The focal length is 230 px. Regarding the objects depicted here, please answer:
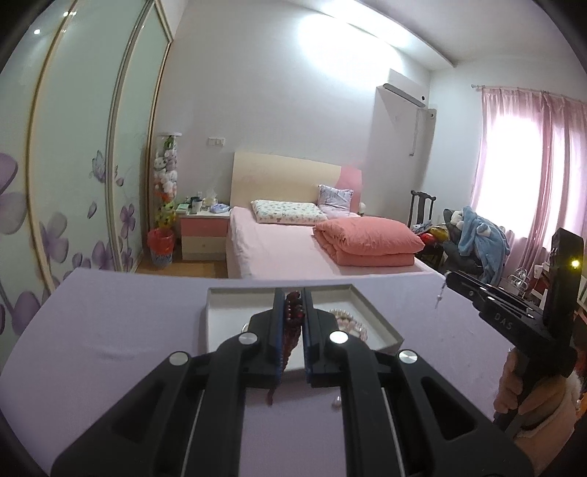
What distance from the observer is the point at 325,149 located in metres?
2.347

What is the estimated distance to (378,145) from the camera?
251.1 cm

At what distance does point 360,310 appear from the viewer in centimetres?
46.7

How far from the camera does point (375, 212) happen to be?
283.0 centimetres

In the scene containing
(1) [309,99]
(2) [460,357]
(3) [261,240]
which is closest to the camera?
(2) [460,357]

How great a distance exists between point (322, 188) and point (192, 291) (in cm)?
208.7

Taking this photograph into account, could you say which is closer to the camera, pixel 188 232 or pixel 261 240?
pixel 261 240

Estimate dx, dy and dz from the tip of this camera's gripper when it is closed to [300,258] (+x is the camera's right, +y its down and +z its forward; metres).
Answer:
(0.046, 0.085, 1.285)

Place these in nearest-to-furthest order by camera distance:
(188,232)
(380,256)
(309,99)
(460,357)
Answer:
1. (460,357)
2. (380,256)
3. (188,232)
4. (309,99)

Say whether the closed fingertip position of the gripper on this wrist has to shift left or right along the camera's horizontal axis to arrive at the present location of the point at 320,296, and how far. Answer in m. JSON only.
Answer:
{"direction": "right", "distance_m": 0.063}

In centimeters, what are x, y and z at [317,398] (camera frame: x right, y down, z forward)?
(3.4, 22.3, 25.8)

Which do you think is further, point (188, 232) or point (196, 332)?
point (188, 232)

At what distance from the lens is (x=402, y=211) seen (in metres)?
2.981

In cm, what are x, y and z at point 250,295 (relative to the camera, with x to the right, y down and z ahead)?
(-8.7, 11.4, 44.4)

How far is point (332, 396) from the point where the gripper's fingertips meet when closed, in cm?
23.7

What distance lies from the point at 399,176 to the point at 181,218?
2.718 m

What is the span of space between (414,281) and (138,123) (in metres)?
2.134

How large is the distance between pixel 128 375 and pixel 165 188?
1.957m

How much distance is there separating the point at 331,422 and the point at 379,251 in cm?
128.0

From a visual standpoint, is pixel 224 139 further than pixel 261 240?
Yes

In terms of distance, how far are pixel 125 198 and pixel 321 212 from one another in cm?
174.2

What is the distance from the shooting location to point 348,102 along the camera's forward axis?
220.8 centimetres

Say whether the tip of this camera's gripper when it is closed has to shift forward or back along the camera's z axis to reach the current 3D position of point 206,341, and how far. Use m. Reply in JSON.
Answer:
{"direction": "forward", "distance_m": 0.177}

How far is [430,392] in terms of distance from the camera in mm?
48

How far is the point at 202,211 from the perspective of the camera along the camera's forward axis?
193.0 cm

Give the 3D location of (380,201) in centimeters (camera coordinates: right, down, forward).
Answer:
(116.1, -50.0, 280.2)

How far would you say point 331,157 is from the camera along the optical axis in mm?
2397
